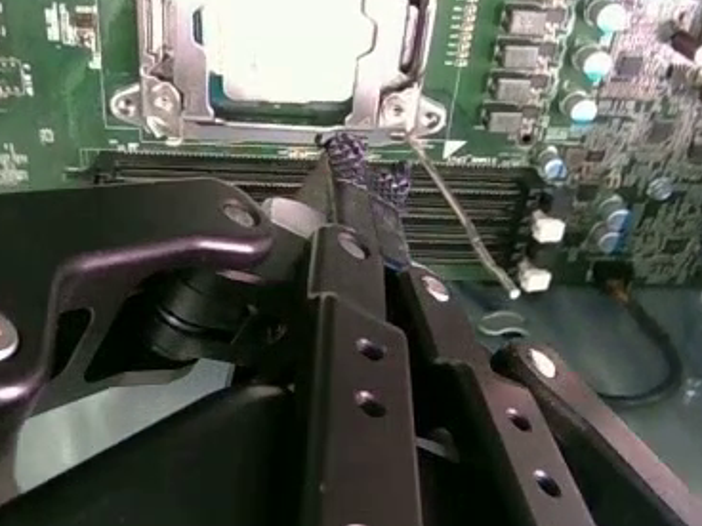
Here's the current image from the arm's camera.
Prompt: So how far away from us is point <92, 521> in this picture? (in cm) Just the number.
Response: 6.3

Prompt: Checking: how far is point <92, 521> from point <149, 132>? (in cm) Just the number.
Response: 18.1

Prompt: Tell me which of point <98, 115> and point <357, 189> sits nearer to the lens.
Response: point <357, 189>

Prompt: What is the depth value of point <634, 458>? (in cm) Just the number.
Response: 10.6

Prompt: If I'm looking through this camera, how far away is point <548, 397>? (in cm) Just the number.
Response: 11.2

